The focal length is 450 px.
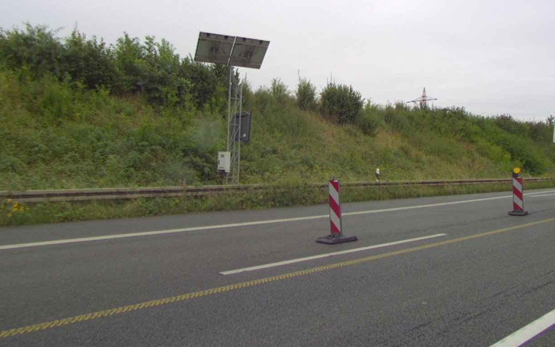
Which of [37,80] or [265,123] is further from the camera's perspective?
[265,123]

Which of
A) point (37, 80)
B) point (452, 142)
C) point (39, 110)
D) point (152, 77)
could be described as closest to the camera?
point (39, 110)

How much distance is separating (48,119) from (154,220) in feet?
30.8

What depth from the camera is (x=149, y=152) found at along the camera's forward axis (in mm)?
17030

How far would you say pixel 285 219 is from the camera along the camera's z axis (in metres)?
12.0

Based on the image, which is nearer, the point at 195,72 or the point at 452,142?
the point at 195,72

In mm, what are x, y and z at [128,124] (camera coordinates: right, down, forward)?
(-6694, -2124, 19946)

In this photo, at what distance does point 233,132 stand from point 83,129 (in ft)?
19.7

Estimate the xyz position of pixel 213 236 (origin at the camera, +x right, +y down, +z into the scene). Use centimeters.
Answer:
(-130, 123, 914)

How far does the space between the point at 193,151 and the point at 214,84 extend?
7841 mm

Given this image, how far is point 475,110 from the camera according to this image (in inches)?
1913

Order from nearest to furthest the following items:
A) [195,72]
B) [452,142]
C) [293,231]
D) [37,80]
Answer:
[293,231] < [37,80] < [195,72] < [452,142]

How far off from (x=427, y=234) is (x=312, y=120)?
22.4 metres

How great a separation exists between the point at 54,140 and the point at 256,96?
14294mm

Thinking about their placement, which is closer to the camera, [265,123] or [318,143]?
[265,123]

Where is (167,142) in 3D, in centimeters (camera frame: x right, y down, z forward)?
(-470, -127, 1907)

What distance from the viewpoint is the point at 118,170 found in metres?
13.6

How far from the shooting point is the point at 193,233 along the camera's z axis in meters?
9.48

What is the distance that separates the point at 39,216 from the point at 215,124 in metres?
13.2

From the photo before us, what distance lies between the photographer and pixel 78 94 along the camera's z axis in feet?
64.3

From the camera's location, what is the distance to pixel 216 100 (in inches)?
991

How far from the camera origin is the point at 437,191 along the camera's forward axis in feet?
75.1

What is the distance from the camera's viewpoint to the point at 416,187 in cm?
2247
